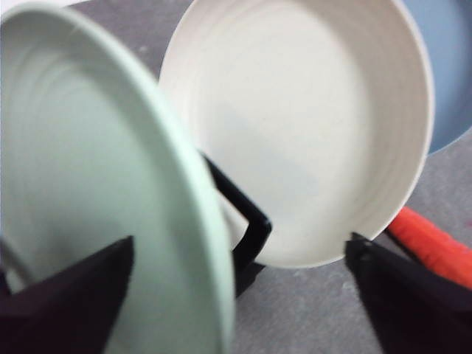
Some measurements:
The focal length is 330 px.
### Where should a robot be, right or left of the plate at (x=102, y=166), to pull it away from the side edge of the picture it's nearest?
right

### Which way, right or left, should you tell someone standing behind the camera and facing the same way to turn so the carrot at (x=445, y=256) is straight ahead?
right

